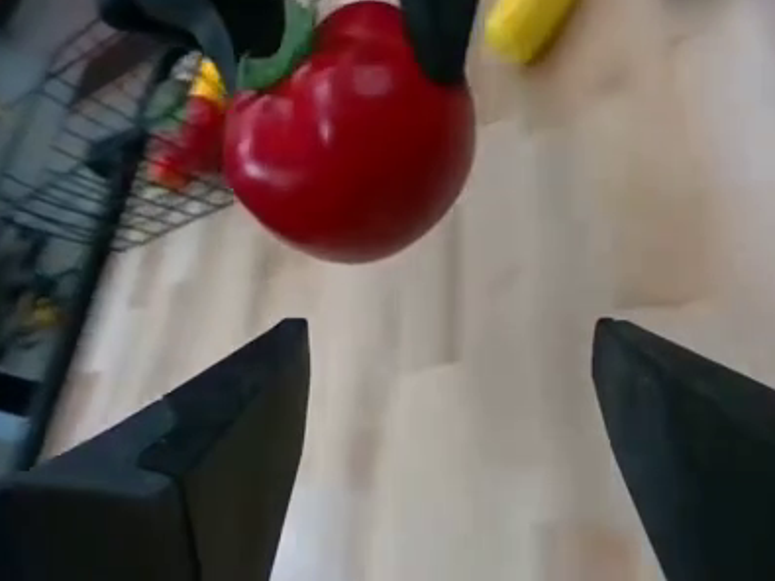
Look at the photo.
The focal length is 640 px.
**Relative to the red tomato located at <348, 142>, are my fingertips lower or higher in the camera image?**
lower

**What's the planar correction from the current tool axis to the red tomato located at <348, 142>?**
left: 2.1 centimetres, up: 2.5 centimetres

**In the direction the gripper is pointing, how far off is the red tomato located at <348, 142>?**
4.7 centimetres

